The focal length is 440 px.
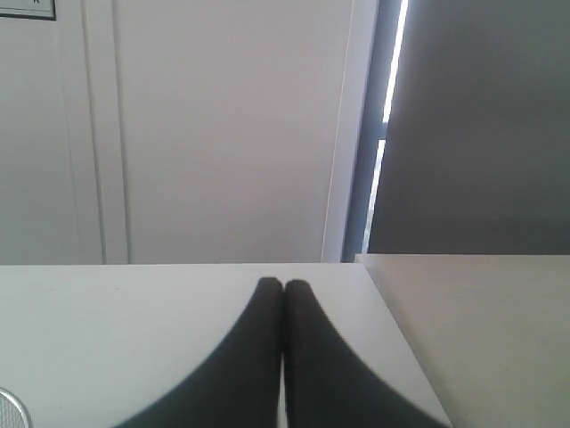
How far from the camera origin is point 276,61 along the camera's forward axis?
86.5 cm

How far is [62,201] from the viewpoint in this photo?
0.905 metres

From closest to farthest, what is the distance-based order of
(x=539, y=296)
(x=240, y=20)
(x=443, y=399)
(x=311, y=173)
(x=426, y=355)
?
1. (x=443, y=399)
2. (x=426, y=355)
3. (x=539, y=296)
4. (x=240, y=20)
5. (x=311, y=173)

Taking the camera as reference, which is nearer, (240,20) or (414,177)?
(240,20)

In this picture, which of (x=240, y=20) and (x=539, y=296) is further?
(x=240, y=20)

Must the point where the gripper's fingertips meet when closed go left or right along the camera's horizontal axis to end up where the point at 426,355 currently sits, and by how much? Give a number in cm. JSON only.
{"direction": "right", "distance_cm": 19.4}

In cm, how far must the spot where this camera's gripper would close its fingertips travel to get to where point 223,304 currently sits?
58.0

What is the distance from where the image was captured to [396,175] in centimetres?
98.1

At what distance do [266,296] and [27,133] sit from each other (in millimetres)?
908

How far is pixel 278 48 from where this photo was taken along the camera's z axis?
85.7 cm

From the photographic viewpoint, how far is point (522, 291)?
762 mm

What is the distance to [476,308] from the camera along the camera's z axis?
27.93 inches

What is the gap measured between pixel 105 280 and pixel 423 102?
2.316 ft

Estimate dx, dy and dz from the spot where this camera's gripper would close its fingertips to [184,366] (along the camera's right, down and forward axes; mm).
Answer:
(-124, 184, 433)

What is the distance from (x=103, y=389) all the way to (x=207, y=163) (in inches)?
19.49

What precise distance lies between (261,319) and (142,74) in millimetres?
836

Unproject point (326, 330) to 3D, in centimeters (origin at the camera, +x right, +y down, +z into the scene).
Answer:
(0.9, 2.8, 8.9)

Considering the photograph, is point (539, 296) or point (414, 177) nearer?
point (539, 296)

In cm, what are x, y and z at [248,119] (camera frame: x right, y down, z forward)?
(-7.4, -15.1, 89.5)

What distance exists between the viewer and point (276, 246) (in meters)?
0.992

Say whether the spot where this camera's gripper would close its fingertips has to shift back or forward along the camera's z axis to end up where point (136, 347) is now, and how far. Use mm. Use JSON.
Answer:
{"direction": "forward", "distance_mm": 462}

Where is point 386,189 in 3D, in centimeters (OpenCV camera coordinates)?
(23.1, -1.0, 98.9)

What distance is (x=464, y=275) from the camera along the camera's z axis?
802mm

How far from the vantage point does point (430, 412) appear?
1.650 feet

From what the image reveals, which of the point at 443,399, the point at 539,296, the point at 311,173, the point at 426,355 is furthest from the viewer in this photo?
the point at 311,173

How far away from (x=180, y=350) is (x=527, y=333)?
0.502m

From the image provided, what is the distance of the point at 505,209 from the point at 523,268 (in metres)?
0.251
